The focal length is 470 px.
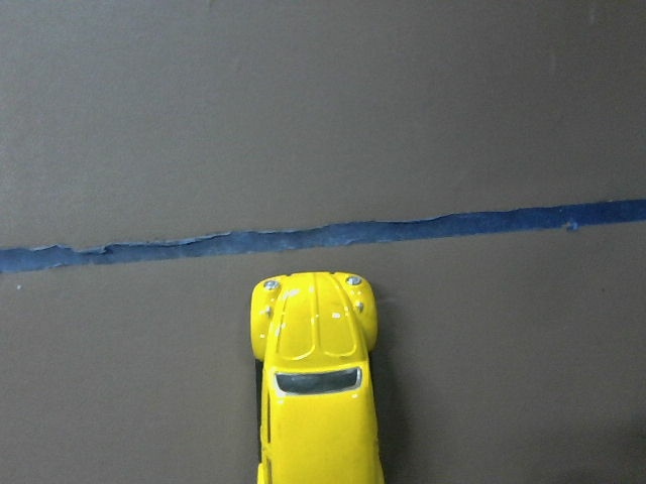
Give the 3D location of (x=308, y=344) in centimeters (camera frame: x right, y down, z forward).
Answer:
(-0.5, 3.5, 16.4)

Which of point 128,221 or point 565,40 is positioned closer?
point 128,221

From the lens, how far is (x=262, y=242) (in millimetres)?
195

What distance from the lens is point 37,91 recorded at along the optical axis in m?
0.19

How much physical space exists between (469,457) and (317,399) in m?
0.08

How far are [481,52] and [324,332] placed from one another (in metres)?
0.15

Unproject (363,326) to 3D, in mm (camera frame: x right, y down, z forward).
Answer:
(15, 30, 172)

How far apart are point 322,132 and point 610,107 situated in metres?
0.13

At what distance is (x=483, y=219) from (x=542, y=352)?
62mm

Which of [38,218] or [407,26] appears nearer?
[38,218]

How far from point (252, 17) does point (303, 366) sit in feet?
0.49

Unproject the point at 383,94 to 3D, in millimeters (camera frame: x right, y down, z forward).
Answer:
(26, -66, 207)

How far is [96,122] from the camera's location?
0.19m

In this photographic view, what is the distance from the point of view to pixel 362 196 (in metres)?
0.20

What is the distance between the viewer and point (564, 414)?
0.20 m

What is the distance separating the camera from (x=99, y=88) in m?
0.20

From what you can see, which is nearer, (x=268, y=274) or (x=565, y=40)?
(x=268, y=274)

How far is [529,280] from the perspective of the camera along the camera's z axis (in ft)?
0.67

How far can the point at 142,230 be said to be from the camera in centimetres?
19.1

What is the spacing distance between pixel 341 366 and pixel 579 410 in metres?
0.11

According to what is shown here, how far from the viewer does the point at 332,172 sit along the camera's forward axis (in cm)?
20.1
